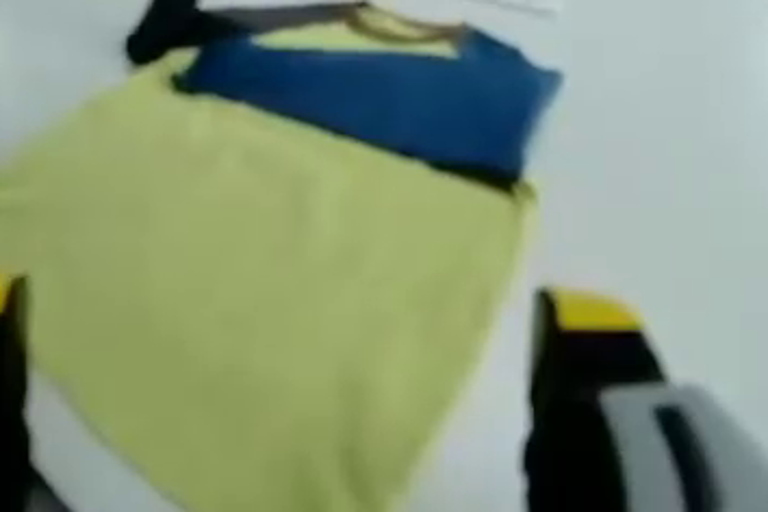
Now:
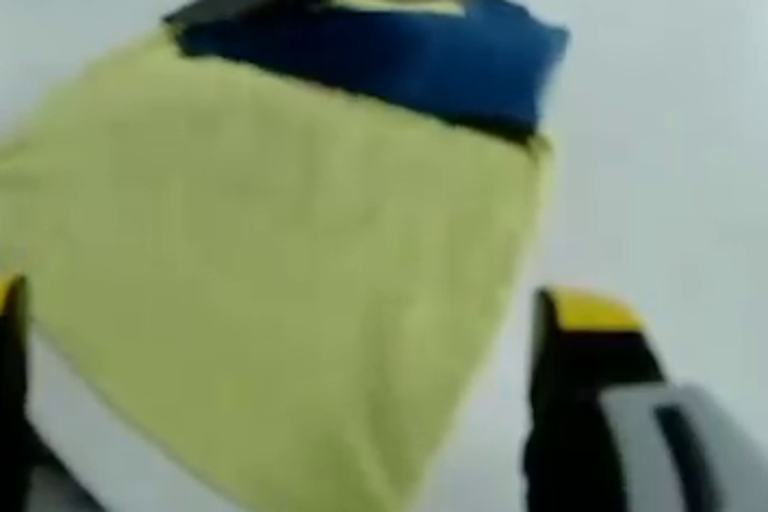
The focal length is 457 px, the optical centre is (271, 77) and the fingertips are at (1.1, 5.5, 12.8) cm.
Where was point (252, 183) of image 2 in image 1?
[239, 222]
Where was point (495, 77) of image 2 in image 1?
[483, 121]
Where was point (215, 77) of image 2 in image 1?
[209, 114]
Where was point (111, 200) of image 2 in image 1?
[101, 233]
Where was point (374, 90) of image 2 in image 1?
[362, 132]
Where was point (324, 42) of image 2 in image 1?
[317, 83]
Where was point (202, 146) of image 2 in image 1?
[191, 184]
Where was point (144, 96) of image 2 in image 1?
[137, 130]
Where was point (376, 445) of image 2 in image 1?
[346, 484]
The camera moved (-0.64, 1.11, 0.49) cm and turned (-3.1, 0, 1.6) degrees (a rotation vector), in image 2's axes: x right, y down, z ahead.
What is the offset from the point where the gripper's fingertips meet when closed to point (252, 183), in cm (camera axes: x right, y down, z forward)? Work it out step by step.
In image 1: (239, 222)
Lens distortion: too large to triangulate
Depth ≈ 25.9 cm
Right of the camera = (x − centre x) × depth / focal length = (252 − 271) × 25.9 / 457 = -1.1 cm
Down from the camera = (y − centre y) × depth / focal length = (183 − 77) × 25.9 / 457 = 6.0 cm
Offset = (right, down, depth) − fingertips = (-1.1, 6.0, 25.9) − (1.1, 5.5, 12.8) = (-2.2, 0.5, 13.1) cm
Between the fingers? no
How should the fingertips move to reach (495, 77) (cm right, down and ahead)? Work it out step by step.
In image 1: (483, 121)
Lens distortion: too large to triangulate
Depth ≈ 29.4 cm
Right of the camera ≈ 15.7 cm
Down from the camera ≈ -0.1 cm
Offset = (right, down, depth) − fingertips = (15.7, -0.1, 29.4) − (1.1, 5.5, 12.8) = (14.6, -5.6, 16.6) cm
Between the fingers? no
